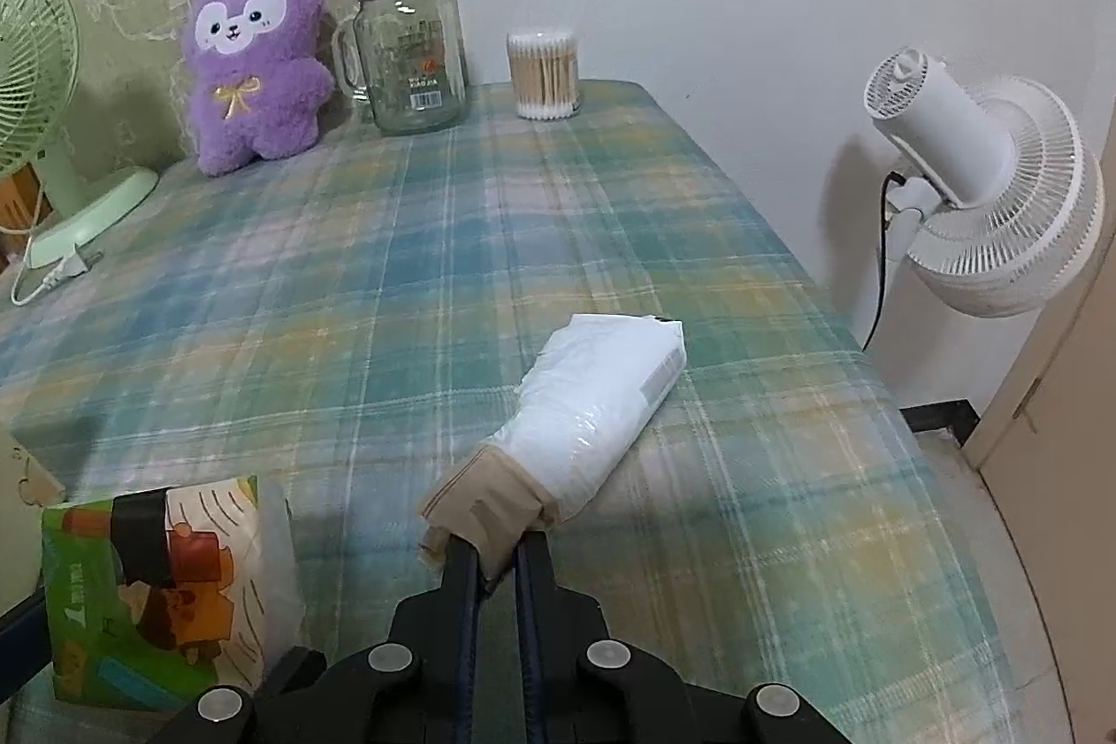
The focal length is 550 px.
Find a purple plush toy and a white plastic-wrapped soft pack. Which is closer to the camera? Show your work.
Purple plush toy: pixel (249, 41), depth: about 34.6 cm
White plastic-wrapped soft pack: pixel (603, 372), depth: about 14.0 cm
Compare the depths: 14.0 < 34.6
Closer to the camera: white plastic-wrapped soft pack
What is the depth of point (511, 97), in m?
0.446
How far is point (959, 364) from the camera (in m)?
0.807
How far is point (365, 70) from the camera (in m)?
0.368
